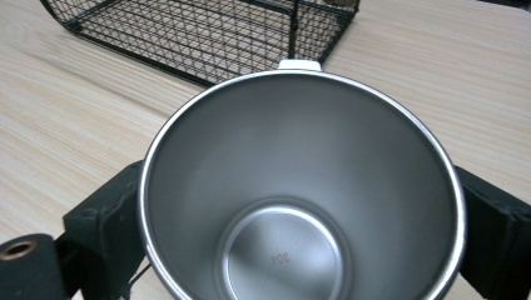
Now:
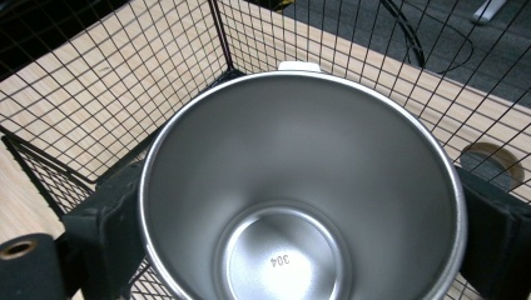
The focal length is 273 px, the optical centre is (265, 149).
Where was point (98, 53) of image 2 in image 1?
out of view
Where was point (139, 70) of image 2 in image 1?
out of view
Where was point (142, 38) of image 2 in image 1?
out of view
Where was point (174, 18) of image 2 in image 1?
out of view
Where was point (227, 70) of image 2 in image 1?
out of view
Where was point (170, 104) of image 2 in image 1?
out of view
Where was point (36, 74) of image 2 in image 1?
out of view
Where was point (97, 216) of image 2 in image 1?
on the gripper
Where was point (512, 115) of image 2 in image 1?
out of view
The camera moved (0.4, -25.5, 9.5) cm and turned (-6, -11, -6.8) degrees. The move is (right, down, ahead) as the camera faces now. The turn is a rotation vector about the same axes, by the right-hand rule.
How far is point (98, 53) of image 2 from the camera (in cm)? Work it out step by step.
Match in image 1: out of view, so can't triangulate
Depth by eye ≈ 39.3 cm
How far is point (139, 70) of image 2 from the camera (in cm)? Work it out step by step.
Match in image 1: out of view, so can't triangulate
Depth by eye ≈ 36.0 cm
